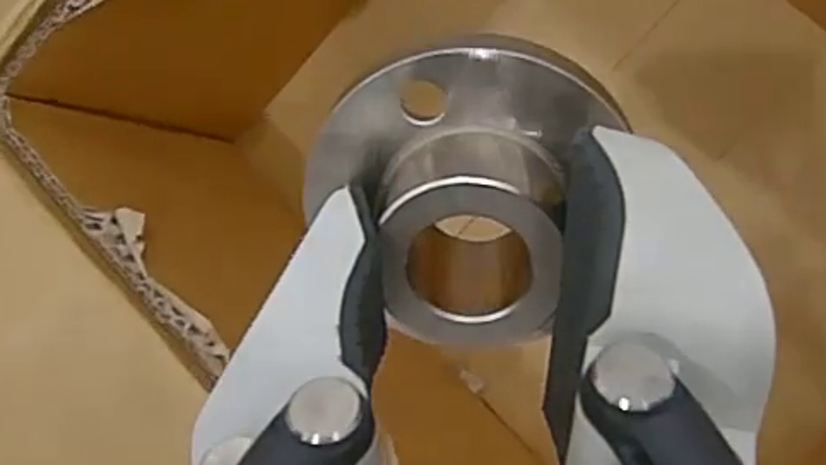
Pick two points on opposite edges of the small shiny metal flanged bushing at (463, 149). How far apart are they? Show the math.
True span ≈ 4.8 cm
Edges: (396, 325), (506, 39)
Apparent span = sqrt((506 - 396)^2 + (325 - 39)^2) = 306 px
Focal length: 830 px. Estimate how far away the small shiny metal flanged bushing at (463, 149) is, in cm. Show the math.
Distance from the camera = focal length * true span / apparent span = 830 * 4.8 / 306 = 13.0 cm
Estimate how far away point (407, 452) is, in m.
0.284
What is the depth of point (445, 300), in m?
0.132
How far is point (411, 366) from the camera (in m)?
0.349
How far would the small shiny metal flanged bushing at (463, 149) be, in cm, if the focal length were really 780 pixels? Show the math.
Distance from the camera = focal length * true span / apparent span = 780 * 4.8 / 306 = 12.2 cm
